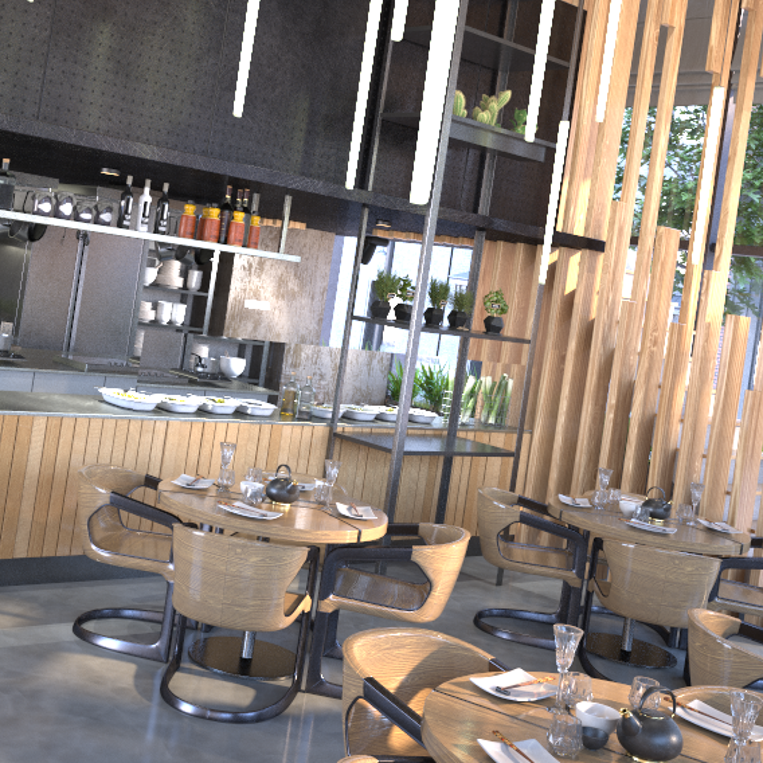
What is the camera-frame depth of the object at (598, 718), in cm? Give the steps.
Opposite edges: (575, 706), (620, 718)
Actual size across the view ~ 12.3 cm
Size in pixels = sqrt((620 - 575)**2 + (718 - 706)**2) = 47 px
Focal length ~ 1190 px
Depth = focal length * actual size / size in pixels = 1190 * 12.3 / 47 = 311.4 cm
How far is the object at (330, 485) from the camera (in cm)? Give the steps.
Opposite edges: (335, 460), (325, 505)
Actual size across the view ~ 21.9 cm
Size in pixels = sqrt((335 - 325)**2 + (505 - 460)**2) = 46 px
Depth = focal length * actual size / size in pixels = 1190 * 21.9 / 46 = 566.5 cm
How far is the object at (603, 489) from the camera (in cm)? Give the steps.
Opposite edges: (606, 468), (601, 509)
Actual size across the view ~ 23.9 cm
Size in pixels = sqrt((606 - 601)**2 + (509 - 468)**2) = 41 px
Depth = focal length * actual size / size in pixels = 1190 * 23.9 / 41 = 693.7 cm
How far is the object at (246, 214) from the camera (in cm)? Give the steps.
Opposite edges: (247, 189), (244, 245)
Actual size across the view ~ 35.3 cm
Size in pixels = sqrt((247 - 244)**2 + (245 - 189)**2) = 56 px
Depth = focal length * actual size / size in pixels = 1190 * 35.3 / 56 = 750.1 cm
